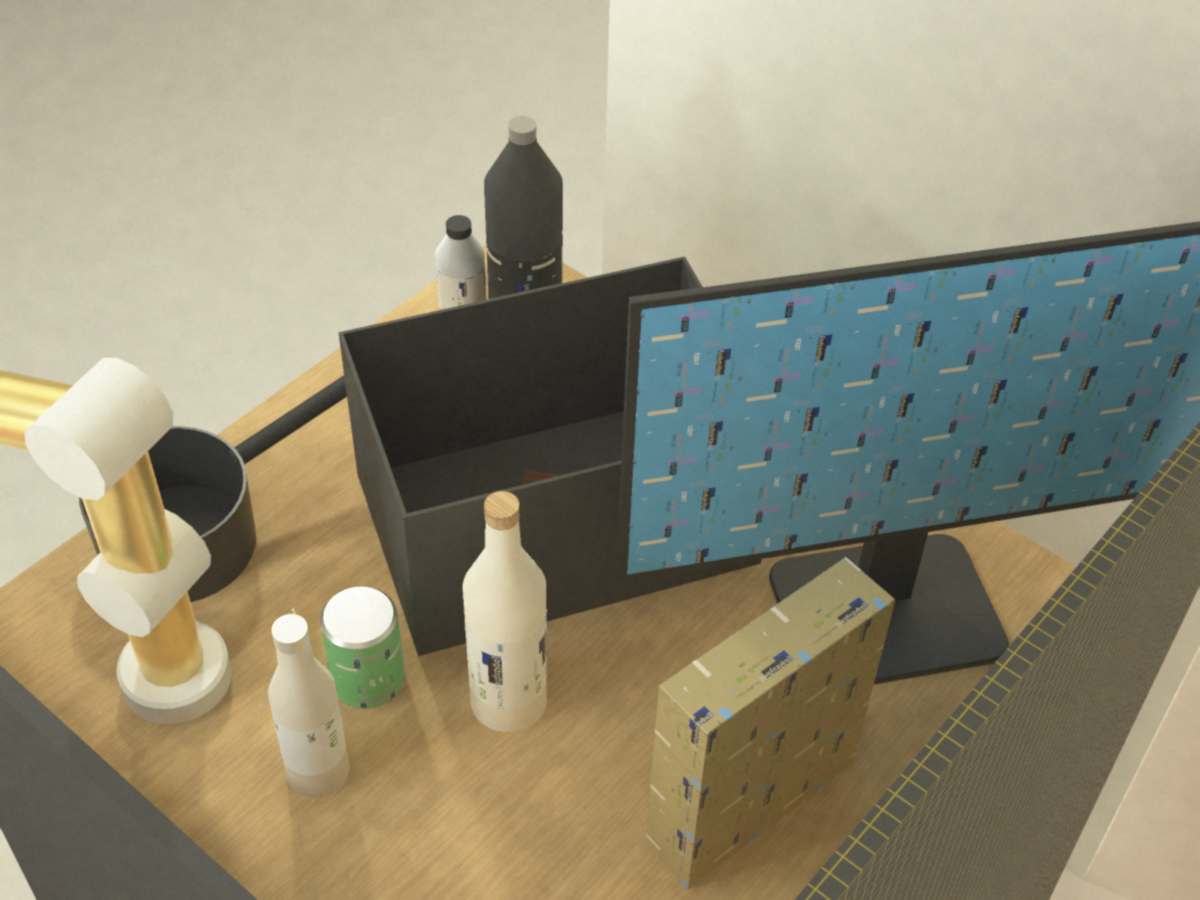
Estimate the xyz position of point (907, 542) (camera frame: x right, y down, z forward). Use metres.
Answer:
(0.309, 0.093, 1.640)

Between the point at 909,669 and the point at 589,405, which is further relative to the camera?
the point at 589,405

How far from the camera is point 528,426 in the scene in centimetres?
186.2

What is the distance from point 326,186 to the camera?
3.520m

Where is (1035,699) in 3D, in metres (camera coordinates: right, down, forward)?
(0.320, 0.183, 1.200)

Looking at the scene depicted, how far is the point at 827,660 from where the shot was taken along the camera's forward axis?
1.378 metres

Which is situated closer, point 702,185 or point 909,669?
point 909,669

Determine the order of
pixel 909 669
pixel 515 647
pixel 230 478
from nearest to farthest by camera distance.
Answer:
pixel 515 647
pixel 909 669
pixel 230 478

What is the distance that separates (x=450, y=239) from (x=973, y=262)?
73.7cm

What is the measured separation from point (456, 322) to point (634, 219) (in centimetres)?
63.0

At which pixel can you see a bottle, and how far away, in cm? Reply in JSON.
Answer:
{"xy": [505, 624], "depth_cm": 147.6}

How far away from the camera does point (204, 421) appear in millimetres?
3049

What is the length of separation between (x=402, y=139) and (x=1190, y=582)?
2425 millimetres

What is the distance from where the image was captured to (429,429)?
181.0cm

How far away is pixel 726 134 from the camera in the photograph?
2.056 m

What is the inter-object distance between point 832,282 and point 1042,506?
1.421 ft

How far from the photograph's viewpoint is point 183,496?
1.797 metres

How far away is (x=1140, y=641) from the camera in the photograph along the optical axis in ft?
4.983
